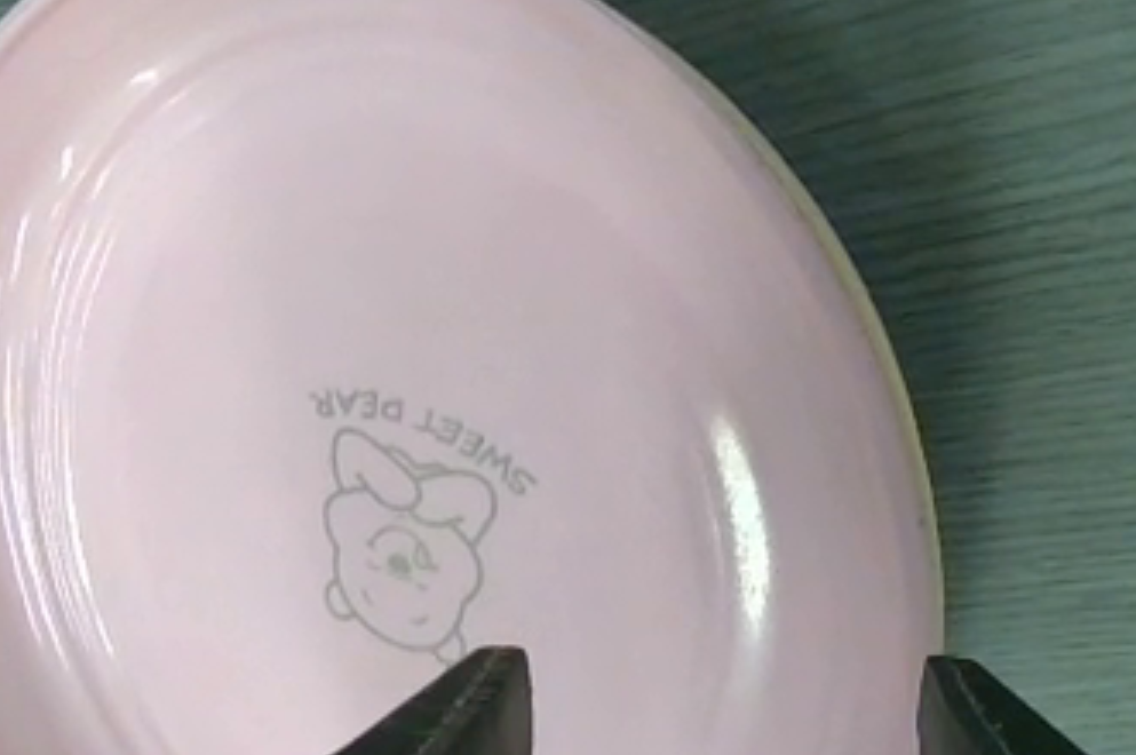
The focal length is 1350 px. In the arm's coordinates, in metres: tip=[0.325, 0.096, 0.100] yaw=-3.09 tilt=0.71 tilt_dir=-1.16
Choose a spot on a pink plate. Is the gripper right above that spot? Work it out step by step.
Pink plate: at (327, 451)
Spot straight below the gripper: (831, 562)
Error right in the image ≈ -0.094 m
Error up in the image ≈ 0.010 m
Image right, in the arm's axes = (cos(yaw), sin(yaw)) = (cos(-3.09), sin(-3.09)) = (-0.999, -0.052)
Image up, in the arm's axes = (-sin(yaw), cos(yaw)) = (0.052, -0.999)
Move = error right × image right + error up × image up = -0.094 × (-0.999, -0.052) + 0.010 × (0.052, -0.999) = (0.094, -0.005) m
Target = tip + move = (0.325, 0.096) + (0.094, -0.005) = (0.419, 0.091) m
Distance to move = √(0.094² + (-0.005)²) = 0.094 m
Lined up (within 0.02 m)? 0.094 ≥ 0.02, so no
